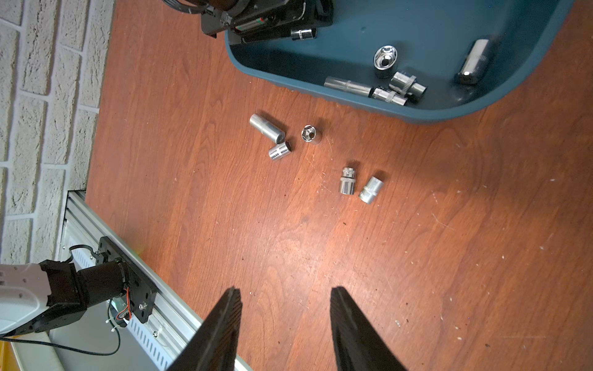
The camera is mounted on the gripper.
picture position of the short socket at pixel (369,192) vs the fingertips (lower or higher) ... higher
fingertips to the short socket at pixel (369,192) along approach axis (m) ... 0.112
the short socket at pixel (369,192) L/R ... right
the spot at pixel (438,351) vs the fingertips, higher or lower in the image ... lower
